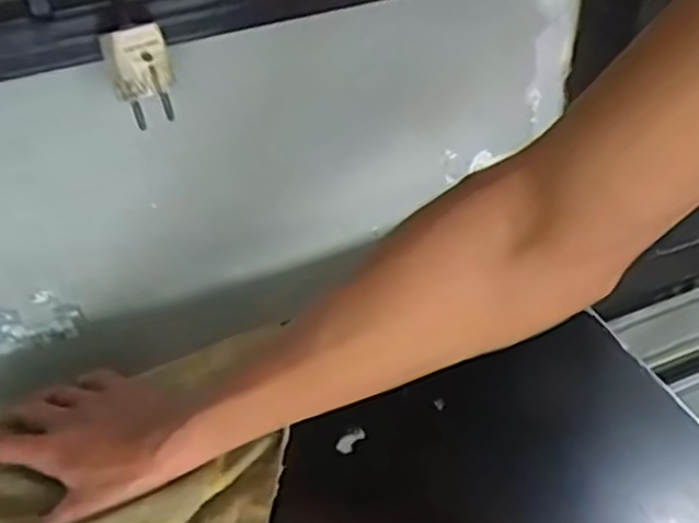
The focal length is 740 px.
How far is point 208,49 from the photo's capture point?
1.515ft

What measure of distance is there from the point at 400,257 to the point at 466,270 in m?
0.033

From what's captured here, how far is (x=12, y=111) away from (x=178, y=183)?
13.1 cm

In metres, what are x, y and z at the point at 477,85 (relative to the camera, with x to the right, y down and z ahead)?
(0.104, -0.144, 0.605)

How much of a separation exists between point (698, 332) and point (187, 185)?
1.889ft

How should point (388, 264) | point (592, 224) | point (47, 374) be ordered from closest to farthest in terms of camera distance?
point (592, 224), point (388, 264), point (47, 374)

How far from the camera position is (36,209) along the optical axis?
54.2 cm

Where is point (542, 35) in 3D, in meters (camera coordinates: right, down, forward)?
(0.155, -0.181, 0.594)

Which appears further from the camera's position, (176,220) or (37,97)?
(176,220)

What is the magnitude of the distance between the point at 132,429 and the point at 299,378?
13.0 cm

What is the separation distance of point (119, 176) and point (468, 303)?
31.1 cm

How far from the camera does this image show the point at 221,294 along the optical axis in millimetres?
648

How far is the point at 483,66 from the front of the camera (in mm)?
592

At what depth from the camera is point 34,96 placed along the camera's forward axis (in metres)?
0.461

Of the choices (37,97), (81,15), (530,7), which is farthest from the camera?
(530,7)

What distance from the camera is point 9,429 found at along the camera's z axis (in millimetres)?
516

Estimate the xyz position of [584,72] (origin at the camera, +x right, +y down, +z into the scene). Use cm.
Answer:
(20.2, -16.2, 63.7)

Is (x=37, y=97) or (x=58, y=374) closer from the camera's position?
(x=37, y=97)

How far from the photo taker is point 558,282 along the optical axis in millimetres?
325

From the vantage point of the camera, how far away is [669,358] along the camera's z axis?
2.567 ft

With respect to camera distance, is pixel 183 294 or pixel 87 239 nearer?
pixel 87 239

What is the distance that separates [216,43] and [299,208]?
194mm

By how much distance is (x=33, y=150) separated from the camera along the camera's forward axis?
0.502 m
